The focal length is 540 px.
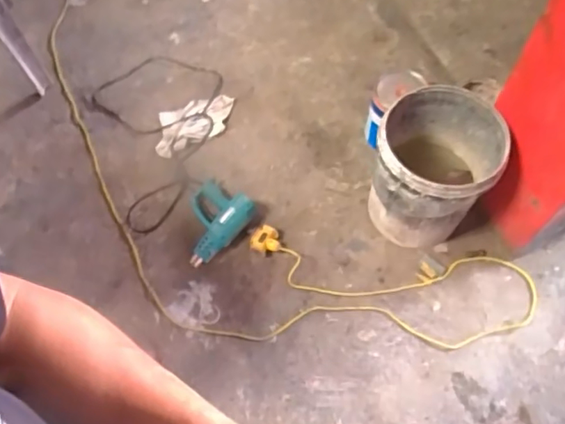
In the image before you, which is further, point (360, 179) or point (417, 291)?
point (360, 179)

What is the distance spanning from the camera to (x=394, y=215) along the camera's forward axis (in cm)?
144.2

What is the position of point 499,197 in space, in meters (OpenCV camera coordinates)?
(0.569, -0.037, 1.426)

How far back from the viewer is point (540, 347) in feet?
4.55

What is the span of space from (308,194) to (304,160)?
108 millimetres

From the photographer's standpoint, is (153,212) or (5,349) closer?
(5,349)

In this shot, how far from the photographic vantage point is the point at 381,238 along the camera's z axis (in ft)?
5.07

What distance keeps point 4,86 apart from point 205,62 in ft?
2.08

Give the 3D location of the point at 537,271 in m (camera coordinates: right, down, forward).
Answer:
(0.702, 0.164, 1.484)

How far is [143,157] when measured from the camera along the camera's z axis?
1.68 m

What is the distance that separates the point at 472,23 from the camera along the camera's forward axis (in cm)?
196.4

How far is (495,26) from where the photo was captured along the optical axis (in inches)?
75.77

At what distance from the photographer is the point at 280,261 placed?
1.52 m

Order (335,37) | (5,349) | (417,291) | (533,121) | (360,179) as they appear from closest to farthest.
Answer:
(5,349) < (533,121) < (417,291) < (360,179) < (335,37)

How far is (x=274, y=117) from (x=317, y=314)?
0.68 m

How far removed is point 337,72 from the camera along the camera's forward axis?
1824 millimetres

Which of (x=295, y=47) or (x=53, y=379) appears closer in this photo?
(x=53, y=379)

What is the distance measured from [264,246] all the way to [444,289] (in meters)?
0.51

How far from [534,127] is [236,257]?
2.708ft

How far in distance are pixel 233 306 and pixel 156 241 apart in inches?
12.01

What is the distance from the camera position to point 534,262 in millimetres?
1498

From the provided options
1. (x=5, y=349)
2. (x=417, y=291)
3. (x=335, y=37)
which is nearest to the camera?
(x=5, y=349)

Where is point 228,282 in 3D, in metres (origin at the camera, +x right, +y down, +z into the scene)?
(-0.153, 0.199, 1.513)
